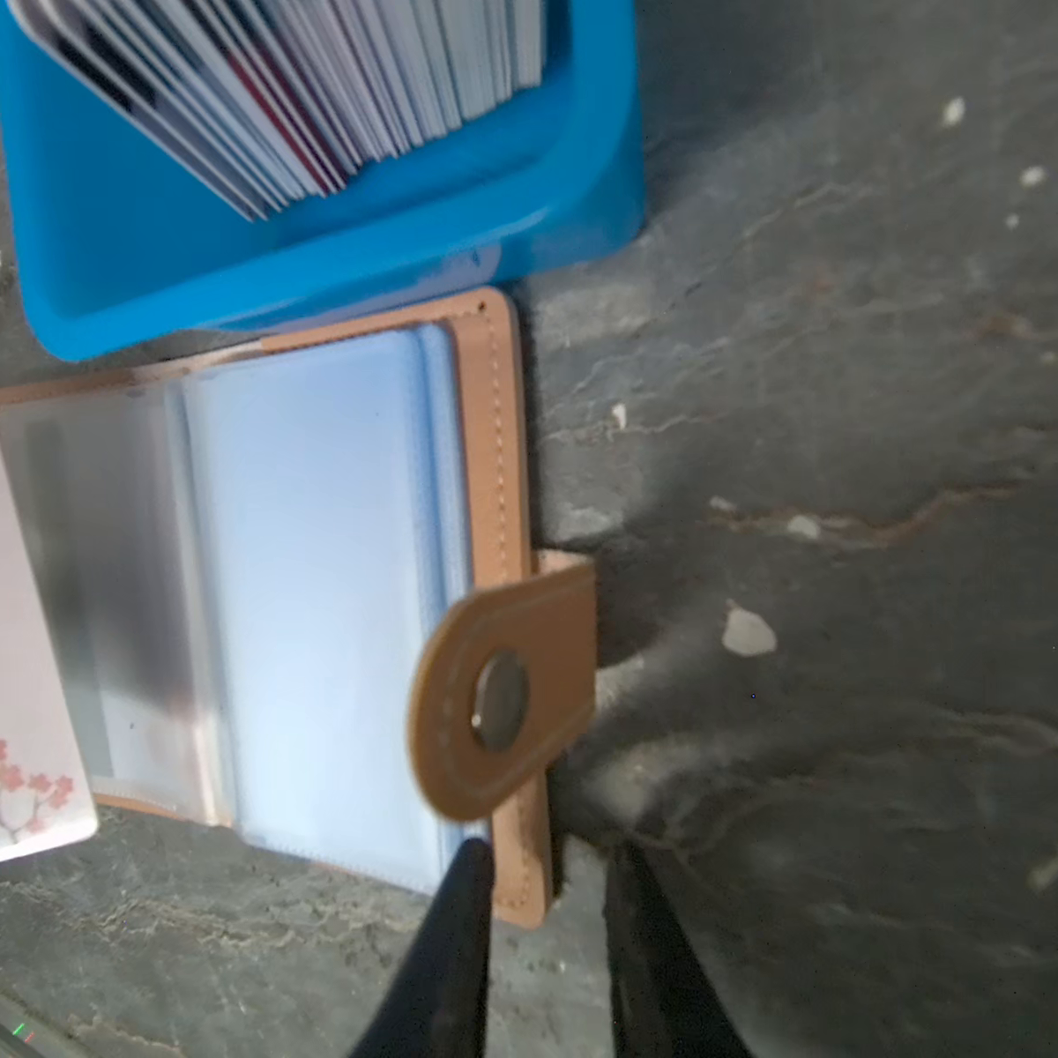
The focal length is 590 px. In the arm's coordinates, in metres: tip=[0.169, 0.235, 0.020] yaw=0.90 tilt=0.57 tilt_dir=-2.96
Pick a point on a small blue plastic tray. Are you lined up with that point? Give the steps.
Small blue plastic tray: at (143, 218)
Spot straight below the gripper: (588, 830)
Error right in the image ≈ -0.072 m
Error up in the image ≈ 0.099 m
Image right, in the arm's axes = (cos(yaw), sin(yaw)) = (cos(0.90), sin(0.90)) = (0.622, 0.783)
Image up, in the arm's axes = (-sin(yaw), cos(yaw)) = (-0.783, 0.622)
Move = error right * image right + error up * image up = -0.072 * (0.622, 0.783) + 0.099 * (-0.783, 0.622) = (-0.122, 0.005) m
Target = tip + move = (0.169, 0.235) + (-0.122, 0.005) = (0.047, 0.240) m
Distance to move = sqrt((-0.122)^2 + 0.005^2) = 0.122 m
Lined up (within 0.02 m)? 0.122 >= 0.02, so no
